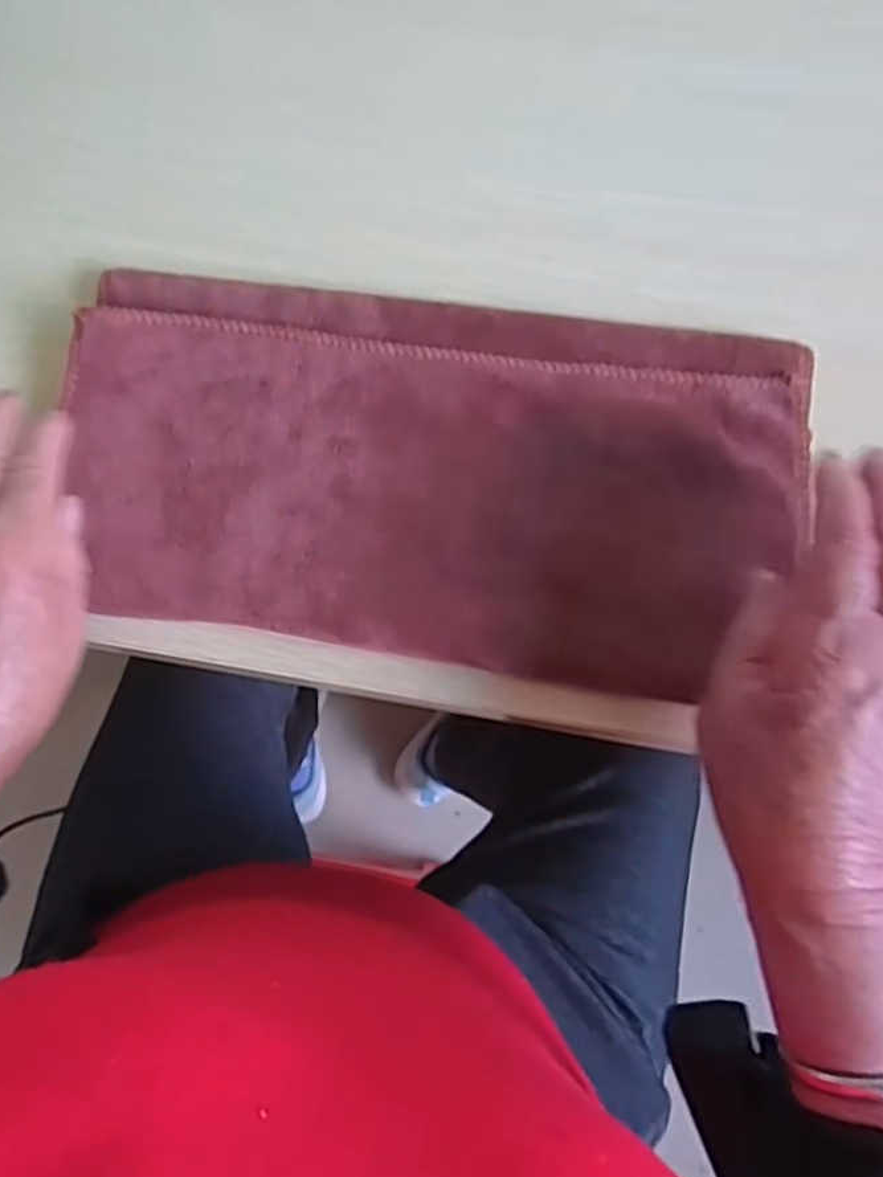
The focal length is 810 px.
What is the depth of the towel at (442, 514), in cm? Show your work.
Edges: (75, 447), (799, 528)
Physical size ≈ 31.4 cm
Size in pixels = √((799 - 75)² + (528 - 447)²) = 729 px
Depth = focal length · physical size / size in pixels = 810 · 31.4 / 729 = 34.9 cm
